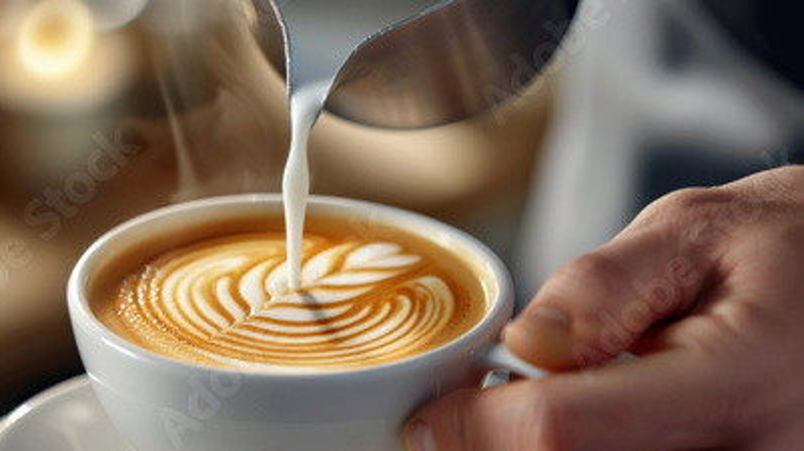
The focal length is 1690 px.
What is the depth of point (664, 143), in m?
0.509
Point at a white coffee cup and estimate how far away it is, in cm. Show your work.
Location: (269, 415)
Opposite edges: (97, 395), (526, 371)
Apparent span = sqrt((526 - 97)**2 + (395 - 371)**2) = 430 px
Real span ~ 9.8 cm
Depth = focal length * real span / apparent span = 1690 * 9.8 / 430 = 38.5 cm
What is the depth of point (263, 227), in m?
0.462
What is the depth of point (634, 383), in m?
0.361
